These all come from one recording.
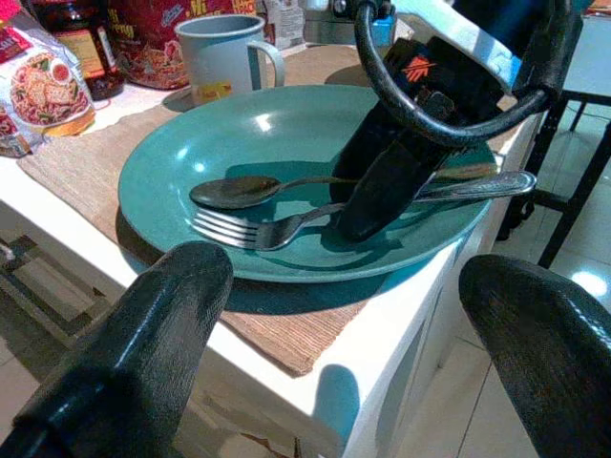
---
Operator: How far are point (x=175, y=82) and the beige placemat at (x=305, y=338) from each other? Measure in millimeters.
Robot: 390
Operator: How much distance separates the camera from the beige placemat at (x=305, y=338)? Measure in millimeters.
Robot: 183
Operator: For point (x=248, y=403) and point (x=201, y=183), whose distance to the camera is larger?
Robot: point (x=201, y=183)
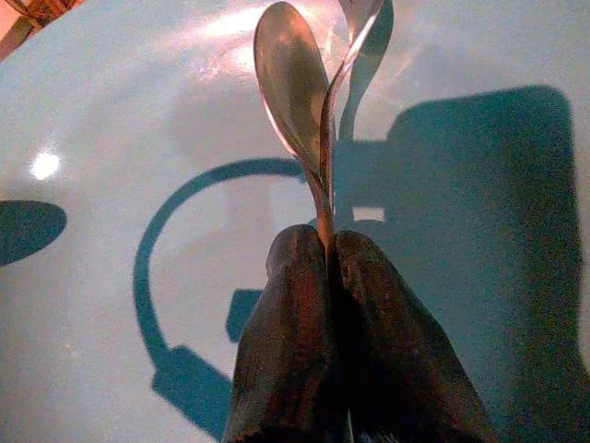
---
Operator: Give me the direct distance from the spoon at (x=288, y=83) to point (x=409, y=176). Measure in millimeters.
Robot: 46
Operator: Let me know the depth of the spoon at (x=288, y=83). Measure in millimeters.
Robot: 111
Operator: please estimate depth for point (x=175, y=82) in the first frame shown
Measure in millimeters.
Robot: 457
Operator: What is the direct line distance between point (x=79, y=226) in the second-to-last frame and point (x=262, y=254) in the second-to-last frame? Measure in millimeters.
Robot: 135
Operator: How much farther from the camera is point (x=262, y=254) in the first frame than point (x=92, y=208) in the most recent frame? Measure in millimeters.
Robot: 82
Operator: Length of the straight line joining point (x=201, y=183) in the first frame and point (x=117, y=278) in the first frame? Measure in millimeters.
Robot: 84
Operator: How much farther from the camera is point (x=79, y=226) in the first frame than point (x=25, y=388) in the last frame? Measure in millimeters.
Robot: 150
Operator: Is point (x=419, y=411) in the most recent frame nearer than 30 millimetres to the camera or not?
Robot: no
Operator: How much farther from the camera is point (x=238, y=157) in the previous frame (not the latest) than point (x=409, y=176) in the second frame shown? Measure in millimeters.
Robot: 184
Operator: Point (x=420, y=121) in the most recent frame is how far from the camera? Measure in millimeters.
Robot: 117
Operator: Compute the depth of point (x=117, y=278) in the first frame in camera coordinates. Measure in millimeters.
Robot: 220
